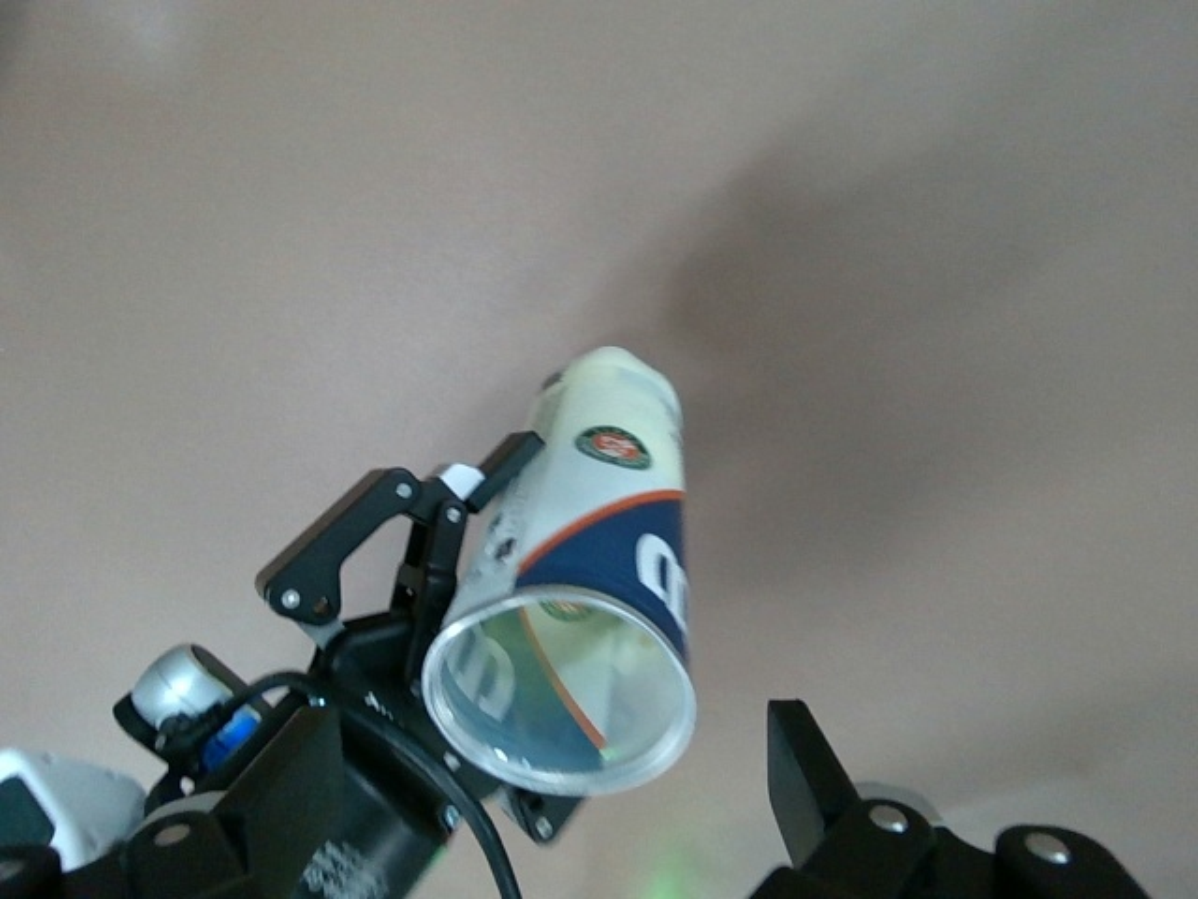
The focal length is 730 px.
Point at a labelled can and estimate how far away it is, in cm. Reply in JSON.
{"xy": [555, 682], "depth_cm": 20.9}
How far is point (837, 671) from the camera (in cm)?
53.7
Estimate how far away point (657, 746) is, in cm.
18.7
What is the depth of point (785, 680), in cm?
54.9
